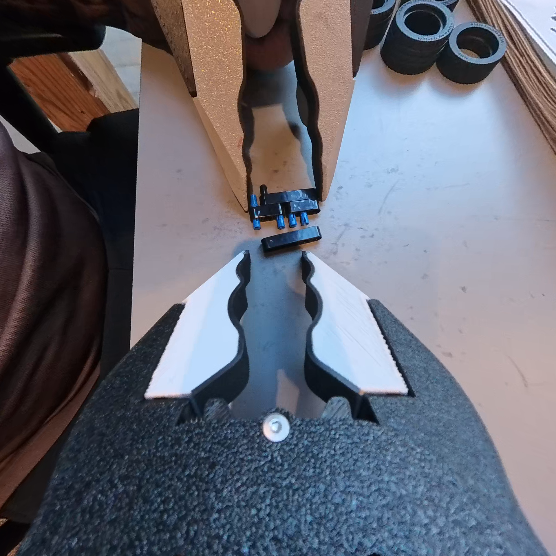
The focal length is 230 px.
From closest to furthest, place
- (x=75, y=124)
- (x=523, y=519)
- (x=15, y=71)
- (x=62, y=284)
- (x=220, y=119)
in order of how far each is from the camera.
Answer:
1. (x=523, y=519)
2. (x=220, y=119)
3. (x=62, y=284)
4. (x=15, y=71)
5. (x=75, y=124)

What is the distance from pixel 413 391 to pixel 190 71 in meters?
0.16

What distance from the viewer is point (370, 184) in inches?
6.53

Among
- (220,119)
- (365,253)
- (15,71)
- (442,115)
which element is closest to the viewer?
(220,119)

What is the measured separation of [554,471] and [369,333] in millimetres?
151

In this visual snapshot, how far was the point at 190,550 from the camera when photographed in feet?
0.12

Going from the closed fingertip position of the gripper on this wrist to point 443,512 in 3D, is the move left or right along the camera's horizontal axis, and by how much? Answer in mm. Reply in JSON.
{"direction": "right", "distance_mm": 29}

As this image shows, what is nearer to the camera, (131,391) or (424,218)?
(131,391)

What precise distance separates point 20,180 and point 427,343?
32.6cm

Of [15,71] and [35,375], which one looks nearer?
[35,375]

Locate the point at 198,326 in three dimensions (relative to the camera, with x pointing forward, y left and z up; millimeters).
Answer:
(83, 28, -17)

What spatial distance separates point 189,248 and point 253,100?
12.9 cm

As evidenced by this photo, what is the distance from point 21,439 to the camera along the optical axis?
0.20m

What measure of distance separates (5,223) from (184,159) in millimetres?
134

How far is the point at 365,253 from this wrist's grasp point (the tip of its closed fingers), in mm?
59

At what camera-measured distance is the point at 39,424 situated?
0.670ft

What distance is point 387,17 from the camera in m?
0.17

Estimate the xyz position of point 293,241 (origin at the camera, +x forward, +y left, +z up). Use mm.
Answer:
(151, -10, 23)

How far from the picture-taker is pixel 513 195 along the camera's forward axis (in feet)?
0.53

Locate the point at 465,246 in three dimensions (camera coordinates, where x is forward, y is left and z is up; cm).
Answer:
(15.4, -12.4, 2.1)

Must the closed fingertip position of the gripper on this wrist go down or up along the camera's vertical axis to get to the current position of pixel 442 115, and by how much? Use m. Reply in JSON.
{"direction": "up", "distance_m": 0.109}

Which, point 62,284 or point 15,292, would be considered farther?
point 62,284

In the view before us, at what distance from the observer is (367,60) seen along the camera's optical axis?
0.19 meters

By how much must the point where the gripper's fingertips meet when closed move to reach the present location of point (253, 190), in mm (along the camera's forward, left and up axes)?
(14, 17, 48)

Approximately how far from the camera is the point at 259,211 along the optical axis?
0.510 ft

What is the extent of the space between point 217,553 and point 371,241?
0.511 feet

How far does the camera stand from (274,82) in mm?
187
